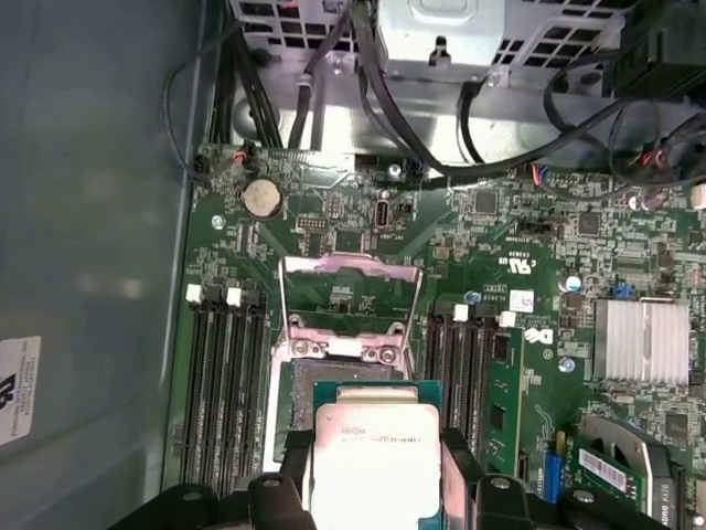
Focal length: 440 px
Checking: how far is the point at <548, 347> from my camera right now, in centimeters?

Around 23.6 cm.

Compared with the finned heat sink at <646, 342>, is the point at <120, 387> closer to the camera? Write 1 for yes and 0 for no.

1

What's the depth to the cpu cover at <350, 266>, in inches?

Maybe 9.4 in.

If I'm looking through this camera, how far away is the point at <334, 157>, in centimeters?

Approximately 24.4 cm.

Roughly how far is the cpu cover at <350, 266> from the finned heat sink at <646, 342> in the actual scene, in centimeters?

Around 15.9 cm.

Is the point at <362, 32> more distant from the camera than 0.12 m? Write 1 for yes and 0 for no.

1

